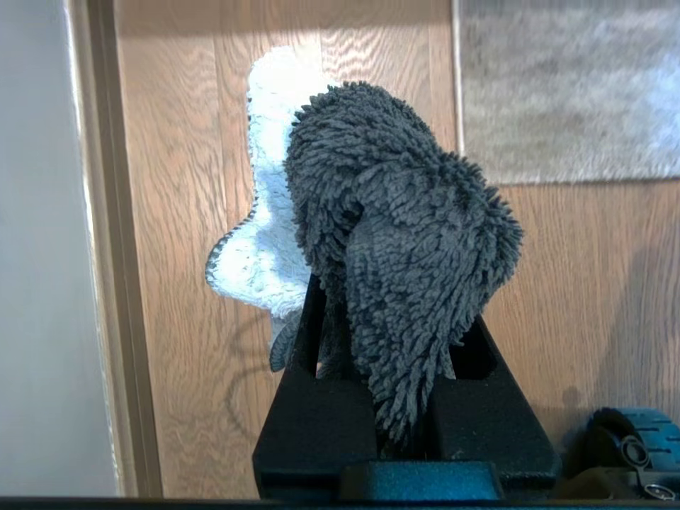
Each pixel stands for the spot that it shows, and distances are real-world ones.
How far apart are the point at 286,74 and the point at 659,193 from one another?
59.3 centimetres

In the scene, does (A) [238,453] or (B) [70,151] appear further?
(A) [238,453]

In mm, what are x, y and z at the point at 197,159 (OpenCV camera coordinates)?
(-172, -114, 561)

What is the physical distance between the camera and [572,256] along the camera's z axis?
1.868ft

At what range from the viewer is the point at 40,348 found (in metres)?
0.413

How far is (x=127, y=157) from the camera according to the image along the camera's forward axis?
560 mm

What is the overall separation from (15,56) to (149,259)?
0.253 metres

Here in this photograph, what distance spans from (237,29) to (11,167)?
29.3cm

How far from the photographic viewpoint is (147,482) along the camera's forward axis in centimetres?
56.9

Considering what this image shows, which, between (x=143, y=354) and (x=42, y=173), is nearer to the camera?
(x=42, y=173)

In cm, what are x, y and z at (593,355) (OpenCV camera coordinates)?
(32.0, 12.8, 58.2)

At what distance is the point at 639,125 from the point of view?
1.775ft

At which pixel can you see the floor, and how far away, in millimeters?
[630,282], 572 millimeters

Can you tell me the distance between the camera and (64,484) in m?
0.438

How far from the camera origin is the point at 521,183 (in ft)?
1.825

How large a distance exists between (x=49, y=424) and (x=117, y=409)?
10.7cm

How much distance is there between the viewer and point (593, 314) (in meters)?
0.577

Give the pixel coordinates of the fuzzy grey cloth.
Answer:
(397, 241)
